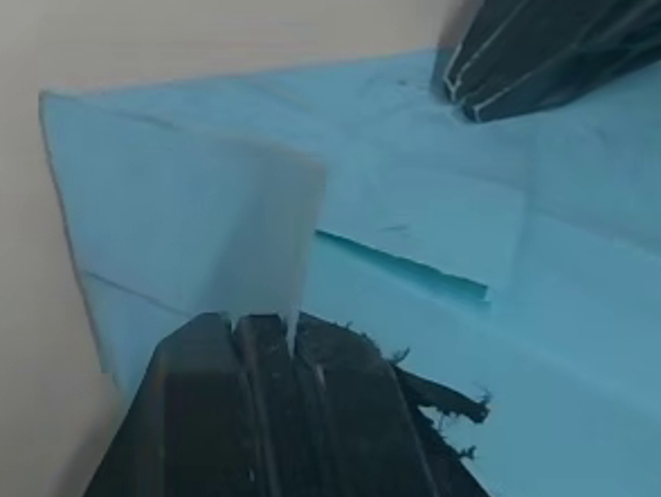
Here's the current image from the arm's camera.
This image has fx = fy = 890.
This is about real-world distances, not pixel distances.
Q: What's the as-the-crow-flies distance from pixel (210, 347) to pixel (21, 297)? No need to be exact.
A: 3 centimeters or so.
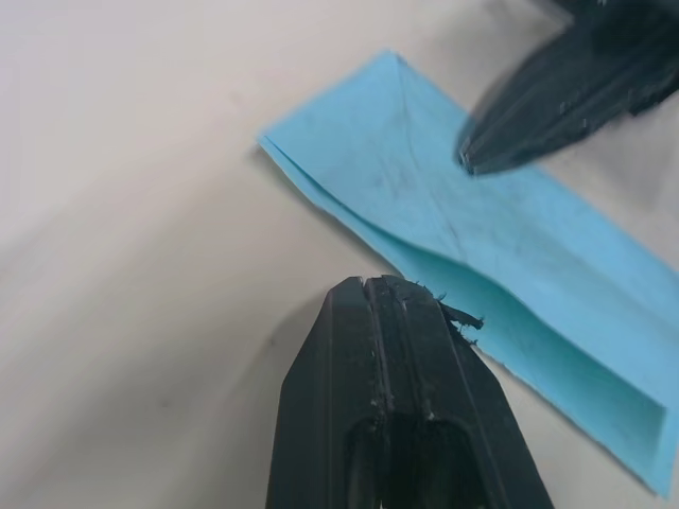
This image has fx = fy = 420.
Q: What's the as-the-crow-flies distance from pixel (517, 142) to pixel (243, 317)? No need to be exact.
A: 10 centimeters or so.
